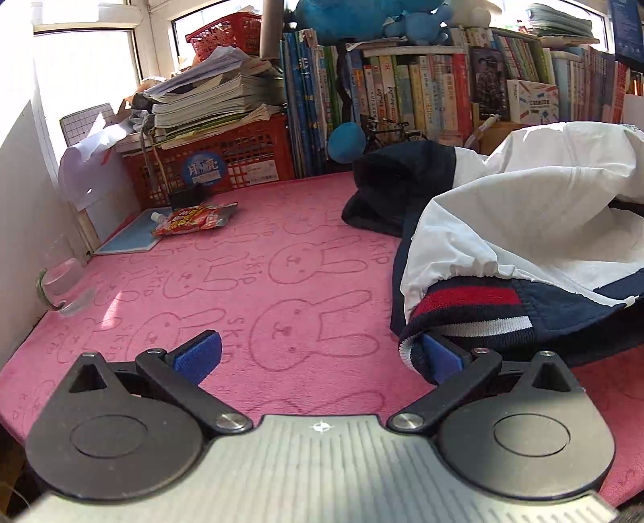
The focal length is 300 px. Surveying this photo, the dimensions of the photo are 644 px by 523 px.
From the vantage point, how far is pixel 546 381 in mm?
71

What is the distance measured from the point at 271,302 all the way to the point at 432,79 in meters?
0.519

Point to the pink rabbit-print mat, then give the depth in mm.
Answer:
[261,289], 293 mm

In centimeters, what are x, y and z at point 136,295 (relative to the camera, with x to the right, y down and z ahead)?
(-22.7, 4.2, 31.8)

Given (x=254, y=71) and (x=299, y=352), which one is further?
(x=254, y=71)

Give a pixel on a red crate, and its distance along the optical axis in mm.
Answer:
(224,160), 546 mm

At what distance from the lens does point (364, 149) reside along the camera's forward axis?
546mm

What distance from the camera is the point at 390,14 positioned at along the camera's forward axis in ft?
1.390

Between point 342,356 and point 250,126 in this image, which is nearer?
point 342,356

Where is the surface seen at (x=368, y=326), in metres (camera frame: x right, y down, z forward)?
(0.037, 0.052, 0.231)

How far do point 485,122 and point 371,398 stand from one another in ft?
1.781

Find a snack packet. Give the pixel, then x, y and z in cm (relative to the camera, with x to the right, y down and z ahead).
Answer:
(193,217), at (-20.1, -6.9, 44.2)

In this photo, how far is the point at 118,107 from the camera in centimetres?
52.3

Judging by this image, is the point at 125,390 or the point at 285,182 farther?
the point at 285,182

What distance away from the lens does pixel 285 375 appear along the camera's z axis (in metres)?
0.203

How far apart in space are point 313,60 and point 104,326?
525 mm

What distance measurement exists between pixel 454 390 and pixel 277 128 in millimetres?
525

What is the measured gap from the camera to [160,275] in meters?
0.349

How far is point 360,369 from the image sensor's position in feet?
0.649

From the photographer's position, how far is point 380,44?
1.504ft

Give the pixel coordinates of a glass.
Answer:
[61, 285]

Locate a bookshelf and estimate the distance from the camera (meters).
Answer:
(402,92), 0.523 meters
